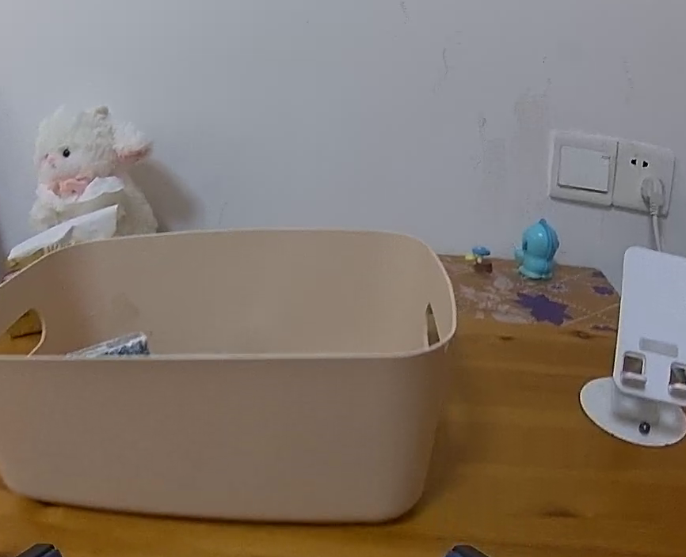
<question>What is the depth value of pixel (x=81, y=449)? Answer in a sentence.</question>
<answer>Pixel (x=81, y=449) sits 10.8 inches from the camera.</answer>
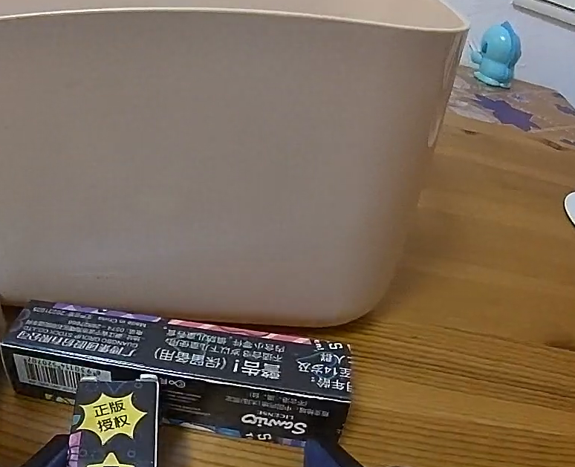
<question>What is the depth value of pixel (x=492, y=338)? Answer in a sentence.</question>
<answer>Pixel (x=492, y=338) sits 8.5 inches from the camera.</answer>
